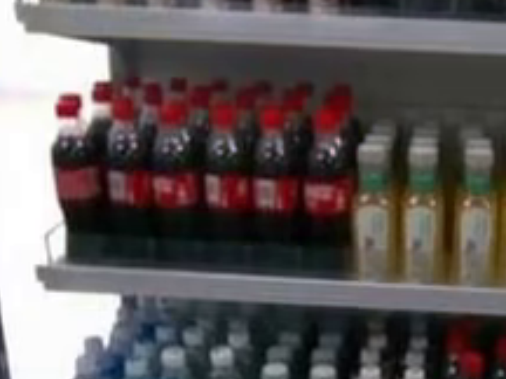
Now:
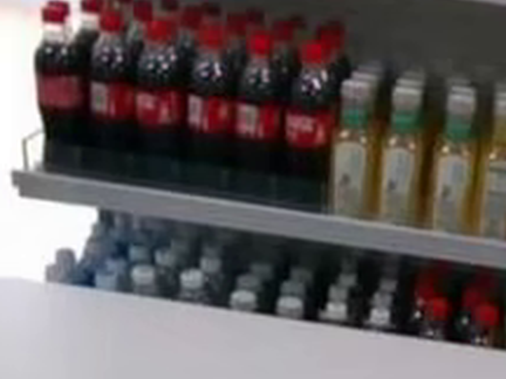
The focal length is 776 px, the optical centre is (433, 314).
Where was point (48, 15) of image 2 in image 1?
[61, 110]
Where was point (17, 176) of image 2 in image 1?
[42, 271]
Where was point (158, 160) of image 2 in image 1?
[179, 242]
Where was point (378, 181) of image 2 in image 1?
[402, 241]
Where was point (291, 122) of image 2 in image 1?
[310, 192]
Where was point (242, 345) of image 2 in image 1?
out of view
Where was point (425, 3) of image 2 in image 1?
[429, 59]
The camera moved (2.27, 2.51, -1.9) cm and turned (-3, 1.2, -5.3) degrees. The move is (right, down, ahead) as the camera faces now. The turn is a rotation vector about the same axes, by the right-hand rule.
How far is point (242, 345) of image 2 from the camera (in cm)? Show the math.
Same point in image 1: out of view, so can't triangulate
Depth ≈ 56.4 cm
